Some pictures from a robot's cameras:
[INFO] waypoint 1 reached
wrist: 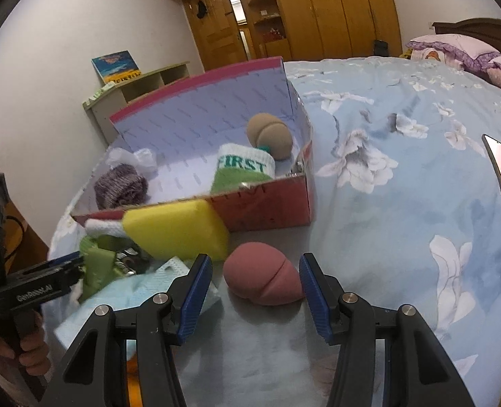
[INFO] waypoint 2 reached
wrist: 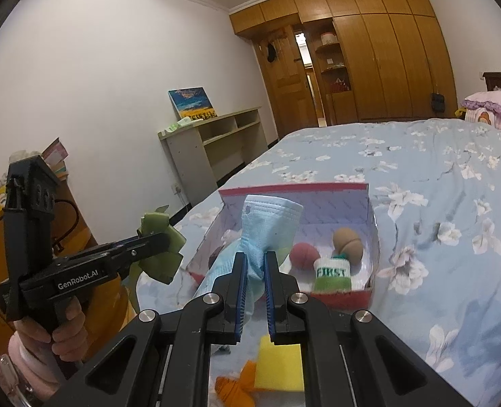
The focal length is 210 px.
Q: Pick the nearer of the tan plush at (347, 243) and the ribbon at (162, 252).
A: the ribbon
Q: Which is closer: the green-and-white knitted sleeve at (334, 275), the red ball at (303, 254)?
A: the green-and-white knitted sleeve
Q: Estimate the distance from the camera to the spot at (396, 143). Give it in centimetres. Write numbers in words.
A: sixty-nine centimetres
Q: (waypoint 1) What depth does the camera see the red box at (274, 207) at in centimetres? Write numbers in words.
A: fourteen centimetres
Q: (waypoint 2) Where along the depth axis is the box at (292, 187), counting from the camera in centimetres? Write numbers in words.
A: thirty-four centimetres
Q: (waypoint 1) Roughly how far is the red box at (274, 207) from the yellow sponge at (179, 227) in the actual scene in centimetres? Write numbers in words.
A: six centimetres
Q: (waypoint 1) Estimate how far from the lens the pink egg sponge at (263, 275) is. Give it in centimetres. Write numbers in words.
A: eleven centimetres
